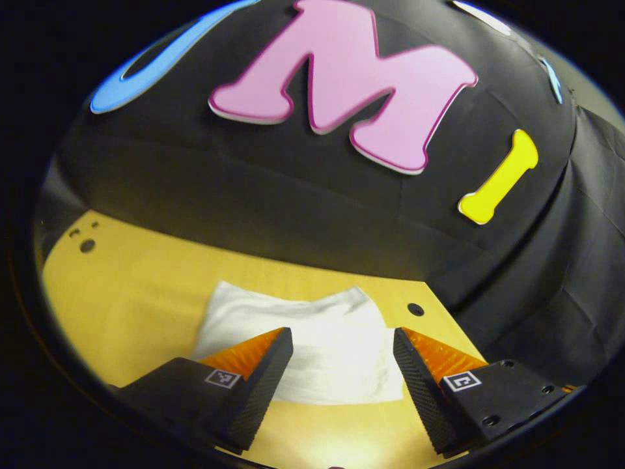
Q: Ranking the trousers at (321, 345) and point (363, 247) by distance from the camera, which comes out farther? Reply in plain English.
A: Probably point (363, 247).
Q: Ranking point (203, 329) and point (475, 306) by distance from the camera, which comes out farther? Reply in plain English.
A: Probably point (475, 306).
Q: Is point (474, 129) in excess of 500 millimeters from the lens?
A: No.
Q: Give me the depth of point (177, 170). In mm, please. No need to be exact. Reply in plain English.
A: Maybe 281 millimeters.
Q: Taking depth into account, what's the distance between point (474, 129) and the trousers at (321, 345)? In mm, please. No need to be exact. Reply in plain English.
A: Best guess: 503 millimeters.
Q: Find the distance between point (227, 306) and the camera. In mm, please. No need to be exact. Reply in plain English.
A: About 320 millimeters from the camera.
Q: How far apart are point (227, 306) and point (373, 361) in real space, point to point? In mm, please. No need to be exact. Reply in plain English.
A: Straight line: 274 millimeters.
